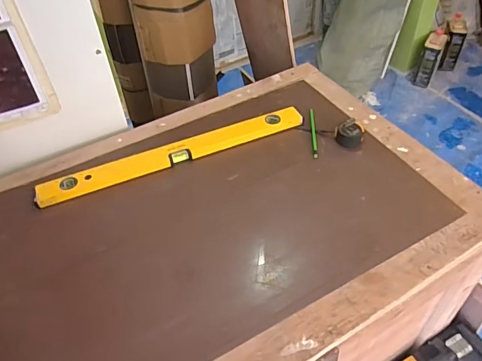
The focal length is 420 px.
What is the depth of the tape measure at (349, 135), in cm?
94.0
